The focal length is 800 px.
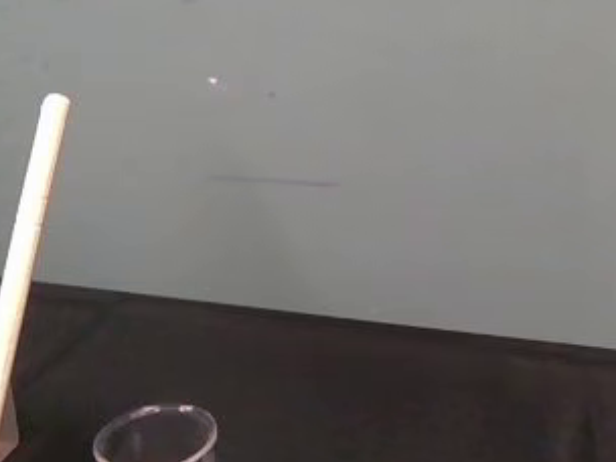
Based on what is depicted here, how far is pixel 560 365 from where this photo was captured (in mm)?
384

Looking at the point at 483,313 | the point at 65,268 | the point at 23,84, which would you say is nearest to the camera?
the point at 483,313

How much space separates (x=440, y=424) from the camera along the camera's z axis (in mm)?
348

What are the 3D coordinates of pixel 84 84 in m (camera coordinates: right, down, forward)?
(-0.198, -0.131, 0.749)

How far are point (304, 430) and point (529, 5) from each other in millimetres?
410

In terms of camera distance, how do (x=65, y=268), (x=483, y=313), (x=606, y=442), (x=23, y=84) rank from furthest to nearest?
1. (x=65, y=268)
2. (x=23, y=84)
3. (x=483, y=313)
4. (x=606, y=442)

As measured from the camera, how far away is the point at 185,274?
798 millimetres

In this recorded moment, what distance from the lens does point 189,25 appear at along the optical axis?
69.9cm

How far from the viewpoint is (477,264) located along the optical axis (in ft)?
2.309

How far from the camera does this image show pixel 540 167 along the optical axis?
65.3cm

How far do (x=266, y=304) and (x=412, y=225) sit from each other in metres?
0.171

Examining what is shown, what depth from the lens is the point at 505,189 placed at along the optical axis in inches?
26.38

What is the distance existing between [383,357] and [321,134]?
33.7 centimetres

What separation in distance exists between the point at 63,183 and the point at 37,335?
389mm

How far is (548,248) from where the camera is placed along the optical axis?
67.8 cm

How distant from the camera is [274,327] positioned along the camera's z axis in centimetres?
43.1

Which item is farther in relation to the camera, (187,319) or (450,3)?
(450,3)

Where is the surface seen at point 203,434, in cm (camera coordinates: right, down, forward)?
(-3.5, 6.9, 27.6)

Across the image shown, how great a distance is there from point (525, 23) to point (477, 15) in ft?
0.128

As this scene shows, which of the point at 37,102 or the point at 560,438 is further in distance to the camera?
the point at 37,102

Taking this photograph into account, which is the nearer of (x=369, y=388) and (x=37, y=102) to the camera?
(x=369, y=388)

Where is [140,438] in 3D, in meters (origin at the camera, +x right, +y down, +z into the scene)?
(-0.057, 0.072, 0.284)

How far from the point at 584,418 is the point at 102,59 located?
1.794 ft
